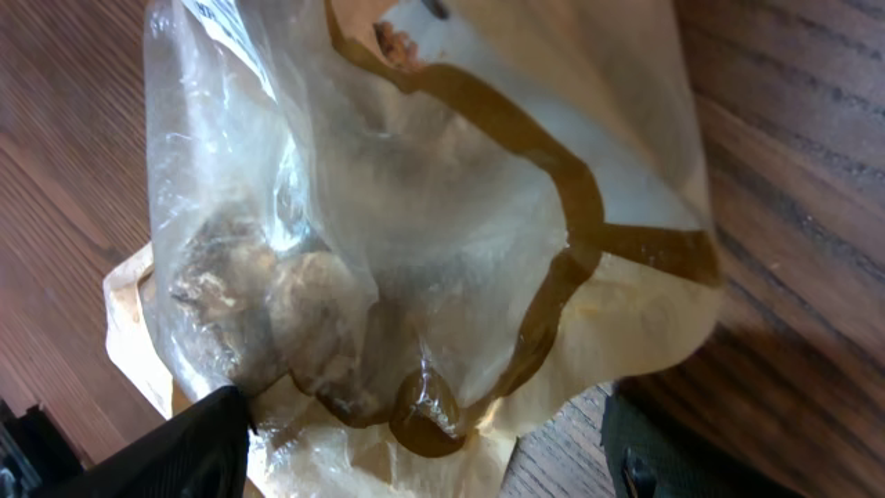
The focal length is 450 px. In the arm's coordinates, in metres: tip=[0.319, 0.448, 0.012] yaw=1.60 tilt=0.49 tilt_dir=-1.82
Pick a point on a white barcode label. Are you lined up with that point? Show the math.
White barcode label: pixel (226, 22)
Going straight down, the gripper lands at: (437, 411)
Offset right in the picture ≈ -0.055 m
Offset up in the picture ≈ 0.080 m
Picture right, in the arm's axes = (cos(yaw), sin(yaw)) = (cos(1.60), sin(1.60)) = (-0.029, 1.000)
Picture up, in the arm's axes = (-sin(yaw), cos(yaw)) = (-1.000, -0.029)
Move = offset right × picture right + offset up × picture up = -0.055 × (-0.029, 1.000) + 0.080 × (-1.000, -0.029) = (-0.078, -0.057) m
Target = tip + move = (0.319, 0.448) + (-0.078, -0.057) = (0.241, 0.391) m
Length of the move = √((-0.078)² + (-0.057)²) = 0.097 m
Lined up (within 0.02 m)? 0.097 ≥ 0.02, so no
